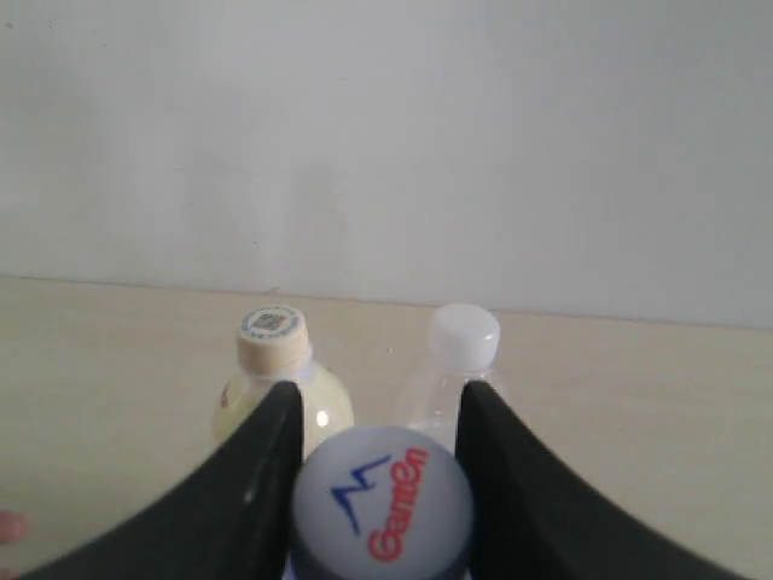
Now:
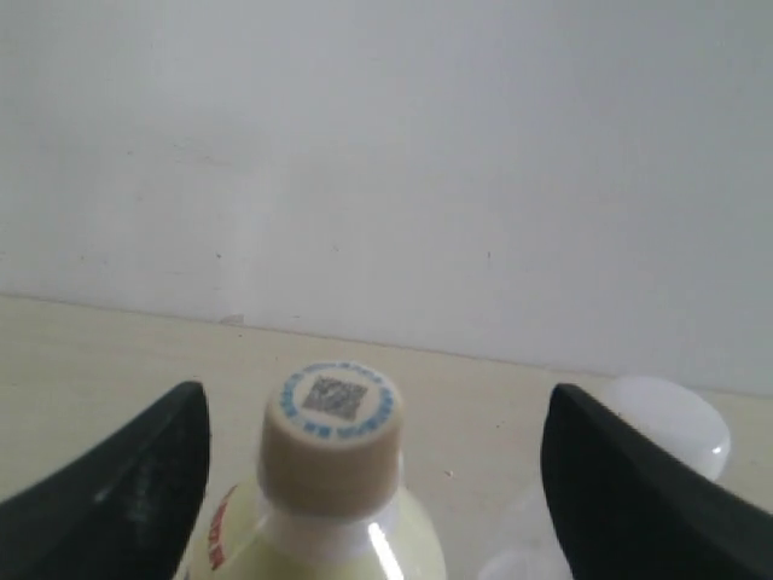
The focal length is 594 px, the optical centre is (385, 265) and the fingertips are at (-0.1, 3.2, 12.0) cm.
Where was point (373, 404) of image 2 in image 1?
[287, 323]
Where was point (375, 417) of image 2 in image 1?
[286, 329]
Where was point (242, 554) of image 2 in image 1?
[236, 402]
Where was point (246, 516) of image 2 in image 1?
[238, 385]
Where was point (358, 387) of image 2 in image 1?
[281, 317]
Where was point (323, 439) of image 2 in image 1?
[259, 339]
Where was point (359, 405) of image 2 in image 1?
[280, 324]
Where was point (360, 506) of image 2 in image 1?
[283, 371]
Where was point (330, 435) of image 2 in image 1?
[263, 337]
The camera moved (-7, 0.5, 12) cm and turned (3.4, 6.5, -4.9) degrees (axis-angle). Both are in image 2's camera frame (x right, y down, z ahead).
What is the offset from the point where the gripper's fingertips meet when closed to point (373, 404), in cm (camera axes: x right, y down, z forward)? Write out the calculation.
Same point in image 1: (287, 323)
Lens distortion: small
With the camera's turn undone = (287, 323) rotated by (-3.4, -6.5, 4.9) degrees = (209, 349)
Disparity in x = 209 - 373 = -164 px
Pixels from centre = 209 - 385 = -176 px
Depth = (focal length * move right - pixels from centre * move ahead) / disparity = (594 * (-7) - (-176) * 12) / (-164) = (-4158 - (-2112)) / (-164) = -2046 / (-164) = 12.5 cm
Right of the camera = (x - centre x) * depth / focal length = (373 - 385) * 12.5 / 594 = -0.3 cm
Down from the camera = (y - centre y) * depth / focal length = (404 - 265) * 12.5 / 594 = 2.9 cm
From the fingertips = (right, down, depth) - fingertips = (-0.3, 2.9, 12.5) - (-0.1, 3.2, 12.0) = (-0.2, -0.3, 0.5) cm
If I closed now, would that point be between the fingertips? maybe
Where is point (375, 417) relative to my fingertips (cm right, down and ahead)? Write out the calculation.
Same point in image 1: (286, 329)
Lens distortion: small
With the camera's turn undone = (286, 329) rotated by (-3.4, -6.5, 4.9) degrees = (207, 355)
Disparity in x = 207 - 375 = -168 px
Pixels from centre = 207 - 385 = -178 px
Depth = (focal length * move right - pixels from centre * move ahead) / disparity = (594 * (-7) - (-178) * 12) / (-168) = (-4158 - (-2136)) / (-168) = -2022 / (-168) = 12.0 cm
Right of the camera = (x - centre x) * depth / focal length = (375 - 385) * 12.0 / 594 = -0.2 cm
Down from the camera = (y - centre y) * depth / focal length = (417 - 265) * 12.0 / 594 = 3.1 cm
From the fingertips = (right, down, depth) - fingertips = (-0.2, 3.1, 12.0) - (-0.1, 3.2, 12.0) = (-0.1, -0.1, 0.0) cm
If I closed now, would that point be between the fingertips? yes
